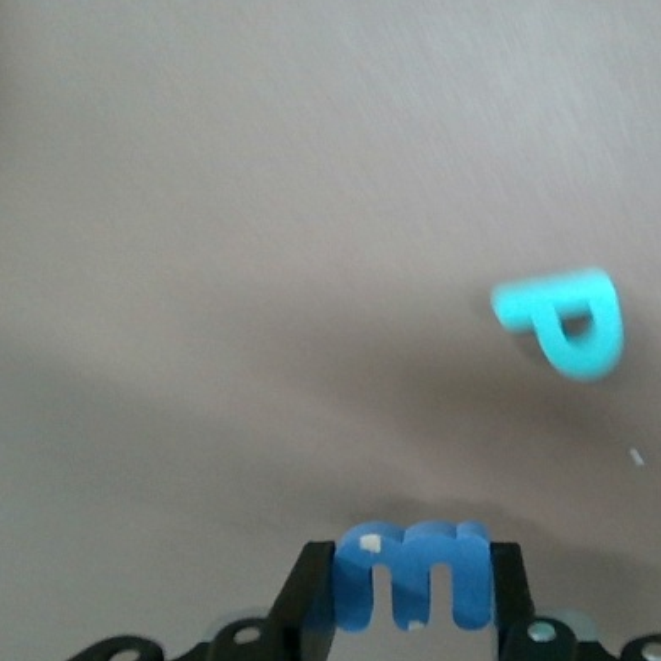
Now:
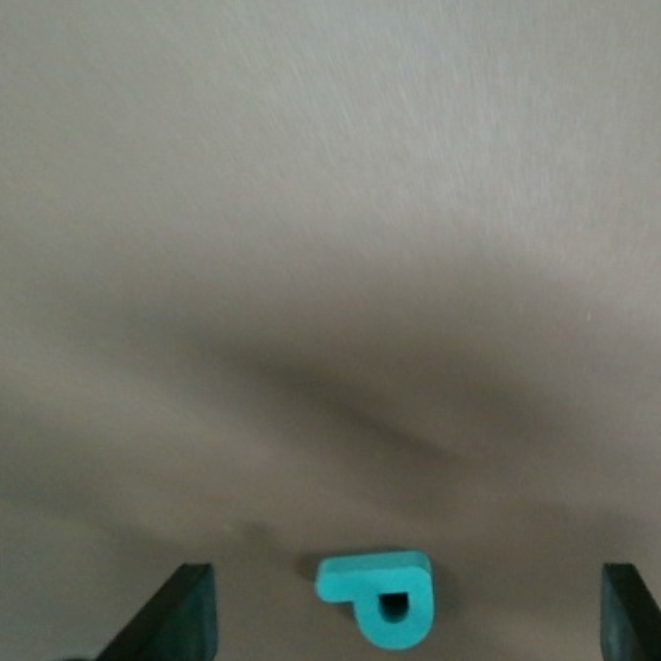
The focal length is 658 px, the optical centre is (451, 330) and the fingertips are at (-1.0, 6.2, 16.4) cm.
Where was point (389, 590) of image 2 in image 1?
[570, 305]
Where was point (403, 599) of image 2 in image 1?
[586, 316]
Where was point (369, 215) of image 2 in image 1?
out of view
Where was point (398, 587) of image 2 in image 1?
[579, 301]
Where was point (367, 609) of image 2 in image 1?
[550, 331]
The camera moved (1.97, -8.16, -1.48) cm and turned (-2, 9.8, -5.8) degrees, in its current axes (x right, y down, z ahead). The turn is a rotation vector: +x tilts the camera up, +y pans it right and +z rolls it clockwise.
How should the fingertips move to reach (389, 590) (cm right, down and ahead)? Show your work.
Match in image 1: (570, 305)
Lens distortion: small
Corrected for the turn = (570, 305) rotated by (2, -9.8, 5.8) degrees = (459, 289)
Parallax in y = 289 − 590 = -301 px
Pixels from centre = 289 − 330 = -41 px
Depth = (focal length × move down − pixels from centre × move ahead) ÷ parallax = (658 × (-8.16) − (-41) × (-1.48)) ÷ (-301) = (-5369.28 − 60.68) ÷ (-301) = -5429.96 ÷ (-301) = 18.0 cm
Right of the camera = (x − centre x) × depth ÷ focal length = (389 − 451) × 18.0 ÷ 658 = -1.7 cm
Down from the camera = (y − centre y) × depth ÷ focal length = (590 − 330) × 18.0 ÷ 658 = 7.1 cm
From the fingertips = (right, down, depth) − fingertips = (-1.7, 7.1, 18.0) − (-1.0, 6.2, 16.4) = (-0.7, 0.9, 1.6) cm
Between the fingers? maybe
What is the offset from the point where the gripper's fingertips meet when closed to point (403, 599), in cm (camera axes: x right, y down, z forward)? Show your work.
Match in image 1: (586, 316)
Lens distortion: small
Corrected for the turn = (586, 316) rotated by (2, -9.8, 5.8) degrees = (474, 301)
Parallax in y = 301 − 599 = -298 px
Pixels from centre = 301 − 330 = -29 px
Depth = (focal length × move down − pixels from centre × move ahead) ÷ parallax = (658 × (-8.16) − (-29) × (-1.48)) ÷ (-298) = (-5369.28 − 42.92) ÷ (-298) = -5412.2 ÷ (-298) = 18.2 cm
Right of the camera = (x − centre x) × depth ÷ focal length = (403 − 451) × 18.2 ÷ 658 = -1.3 cm
Down from the camera = (y − centre y) × depth ÷ focal length = (599 − 330) × 18.2 ÷ 658 = 7.4 cm
From the fingertips = (right, down, depth) − fingertips = (-1.3, 7.4, 18.2) − (-1.0, 6.2, 16.4) = (-0.3, 1.2, 1.8) cm
Between the fingers? no
